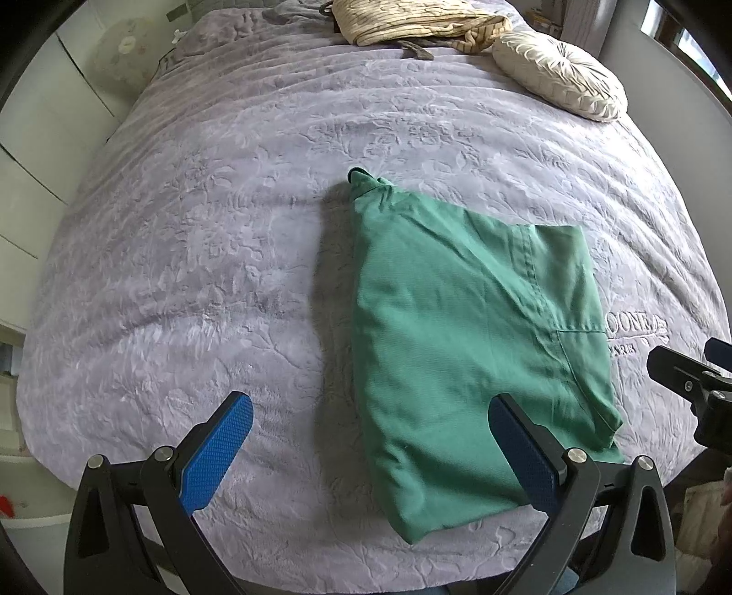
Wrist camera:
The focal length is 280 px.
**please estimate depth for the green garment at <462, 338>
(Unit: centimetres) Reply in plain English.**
Close to 23.7 cm.

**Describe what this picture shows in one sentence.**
A wide-angle view from above shows a green piece of fabric lying on a pale, textured bedspread, with a cream round cushion and a cream patterned cloth at the far end and black gripper jaws with blue pads in the foreground.

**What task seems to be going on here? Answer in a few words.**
Folding or handling cloth on a bed

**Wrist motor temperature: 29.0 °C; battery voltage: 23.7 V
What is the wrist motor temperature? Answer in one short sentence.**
The wrist motor temperature is 29.0 °C.

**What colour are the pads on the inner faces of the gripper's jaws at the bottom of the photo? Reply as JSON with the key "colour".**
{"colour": "blue"}

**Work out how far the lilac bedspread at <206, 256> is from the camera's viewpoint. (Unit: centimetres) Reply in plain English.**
Depth: 33.8 cm.

